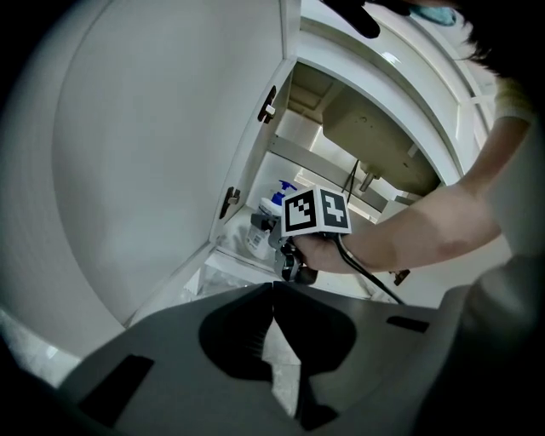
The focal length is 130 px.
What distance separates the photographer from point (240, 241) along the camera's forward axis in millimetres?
359

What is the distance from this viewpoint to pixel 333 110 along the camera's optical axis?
326mm

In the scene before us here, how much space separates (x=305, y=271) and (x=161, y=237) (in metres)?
0.22

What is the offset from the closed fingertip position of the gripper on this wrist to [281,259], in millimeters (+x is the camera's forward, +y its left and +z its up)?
(108, -8, -18)

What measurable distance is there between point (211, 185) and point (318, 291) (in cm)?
16.6

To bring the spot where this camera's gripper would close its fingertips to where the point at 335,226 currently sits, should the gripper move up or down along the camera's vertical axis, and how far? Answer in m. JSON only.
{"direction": "up", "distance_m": 0.044}

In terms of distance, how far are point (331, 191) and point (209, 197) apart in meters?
0.17

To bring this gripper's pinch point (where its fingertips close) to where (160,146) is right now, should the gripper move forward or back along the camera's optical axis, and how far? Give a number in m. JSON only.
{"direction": "back", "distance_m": 0.050}

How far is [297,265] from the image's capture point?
207mm

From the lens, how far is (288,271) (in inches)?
8.20

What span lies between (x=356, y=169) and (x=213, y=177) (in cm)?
71.1

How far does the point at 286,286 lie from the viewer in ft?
0.30

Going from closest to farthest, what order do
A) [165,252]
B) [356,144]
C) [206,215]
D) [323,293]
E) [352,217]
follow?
1. [323,293]
2. [165,252]
3. [206,215]
4. [356,144]
5. [352,217]

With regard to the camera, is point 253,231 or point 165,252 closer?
point 165,252

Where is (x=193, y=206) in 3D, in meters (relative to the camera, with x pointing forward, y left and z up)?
(0.138, 0.093, 0.014)

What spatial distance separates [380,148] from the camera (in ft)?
1.00

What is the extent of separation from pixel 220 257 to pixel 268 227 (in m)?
0.15

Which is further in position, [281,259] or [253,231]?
[253,231]

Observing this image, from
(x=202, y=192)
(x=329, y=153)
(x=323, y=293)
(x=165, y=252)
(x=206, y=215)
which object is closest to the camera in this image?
(x=323, y=293)

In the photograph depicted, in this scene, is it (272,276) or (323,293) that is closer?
(323,293)

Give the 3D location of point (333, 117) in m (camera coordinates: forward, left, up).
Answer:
(0.337, -0.203, 0.337)

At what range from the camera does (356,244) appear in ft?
0.49

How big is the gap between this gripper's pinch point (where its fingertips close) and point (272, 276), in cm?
21.7

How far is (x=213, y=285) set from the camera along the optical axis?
40.6 cm

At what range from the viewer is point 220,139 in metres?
0.12

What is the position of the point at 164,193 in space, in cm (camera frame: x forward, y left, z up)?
(8.5, 8.6, 2.0)

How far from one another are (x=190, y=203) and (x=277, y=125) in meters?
0.57
